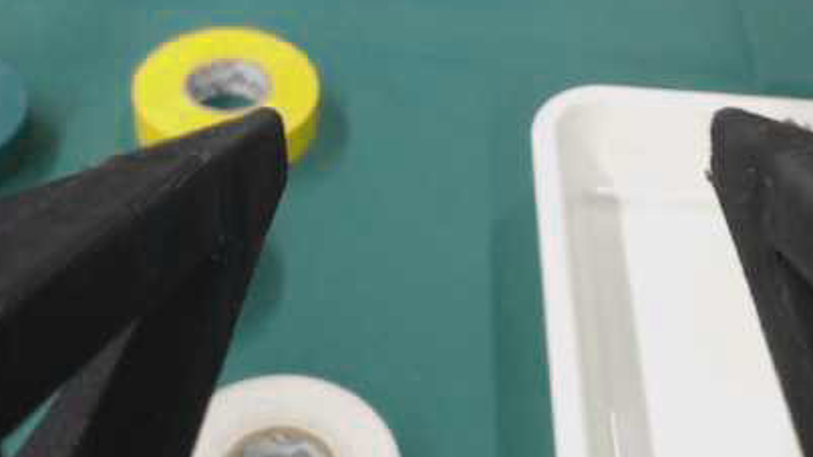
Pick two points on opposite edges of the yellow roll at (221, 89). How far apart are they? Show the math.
True size: about 7.3 cm
Edge pixels: (133, 79), (319, 101)
Apparent size = sqrt((319 - 133)^2 + (101 - 79)^2) = 187 px
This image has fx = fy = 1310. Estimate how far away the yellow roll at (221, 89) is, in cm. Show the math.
Depth = focal length * true size / apparent size = 1310 * 7.3 / 187 = 51.1 cm
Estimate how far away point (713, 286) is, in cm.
49.5
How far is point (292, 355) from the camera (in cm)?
44.7
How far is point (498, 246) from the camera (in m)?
0.498
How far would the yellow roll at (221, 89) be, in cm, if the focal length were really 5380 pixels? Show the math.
Depth = focal length * true size / apparent size = 5380 * 7.3 / 187 = 210.0 cm
